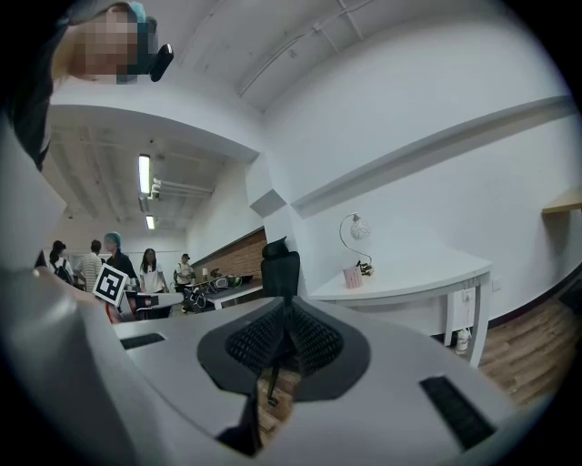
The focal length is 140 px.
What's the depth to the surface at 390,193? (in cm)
It's roughly 90.4 cm from the lens.
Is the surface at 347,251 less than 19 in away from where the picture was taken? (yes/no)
no
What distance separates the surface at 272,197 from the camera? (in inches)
Depth: 52.6 in.
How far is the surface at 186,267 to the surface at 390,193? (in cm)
457.3 cm
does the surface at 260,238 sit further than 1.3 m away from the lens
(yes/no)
yes
